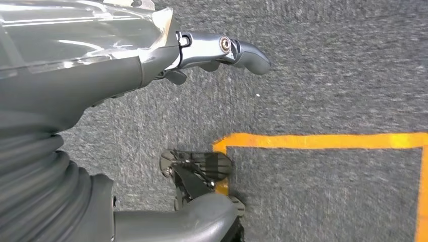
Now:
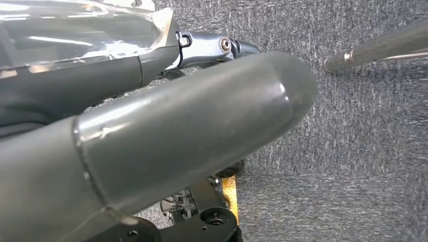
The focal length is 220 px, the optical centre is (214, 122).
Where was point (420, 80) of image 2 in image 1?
out of view
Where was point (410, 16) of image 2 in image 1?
out of view
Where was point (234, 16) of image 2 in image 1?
out of view
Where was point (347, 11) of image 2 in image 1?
out of view
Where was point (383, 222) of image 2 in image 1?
out of view
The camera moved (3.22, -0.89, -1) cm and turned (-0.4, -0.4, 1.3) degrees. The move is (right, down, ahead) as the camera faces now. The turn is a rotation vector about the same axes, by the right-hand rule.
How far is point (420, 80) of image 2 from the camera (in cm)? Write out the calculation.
Same point in image 1: out of view, so can't triangulate
Estimated depth ≈ 8.5 cm
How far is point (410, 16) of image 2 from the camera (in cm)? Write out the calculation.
Same point in image 1: out of view, so can't triangulate
Estimated depth ≈ 8.1 cm
